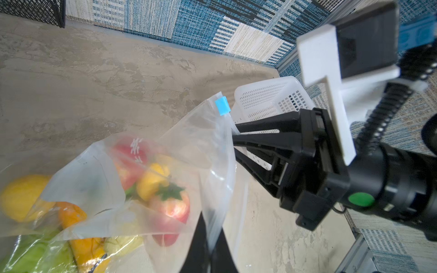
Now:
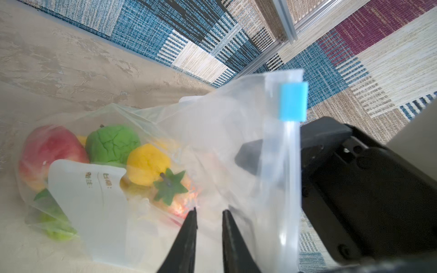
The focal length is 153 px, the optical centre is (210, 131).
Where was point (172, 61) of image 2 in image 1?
[223, 48]
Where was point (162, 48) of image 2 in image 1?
[214, 37]
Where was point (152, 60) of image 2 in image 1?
[205, 52]
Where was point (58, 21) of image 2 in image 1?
[135, 37]
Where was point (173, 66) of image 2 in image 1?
[225, 52]
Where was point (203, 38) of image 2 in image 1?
[255, 16]
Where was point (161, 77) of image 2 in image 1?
[215, 67]
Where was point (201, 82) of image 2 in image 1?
[253, 64]
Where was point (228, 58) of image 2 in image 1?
[285, 30]
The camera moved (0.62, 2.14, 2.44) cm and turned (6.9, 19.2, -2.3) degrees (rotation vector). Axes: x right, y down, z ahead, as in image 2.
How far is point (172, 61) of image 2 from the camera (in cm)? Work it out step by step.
In image 1: (223, 48)
Lens distortion: small, but non-square pixels can throw off triangulation
Estimated depth ≈ 58.6 cm
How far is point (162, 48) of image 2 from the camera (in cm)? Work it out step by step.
In image 1: (214, 37)
Lens distortion: small, but non-square pixels can throw off triangulation
Estimated depth ≈ 52.1 cm
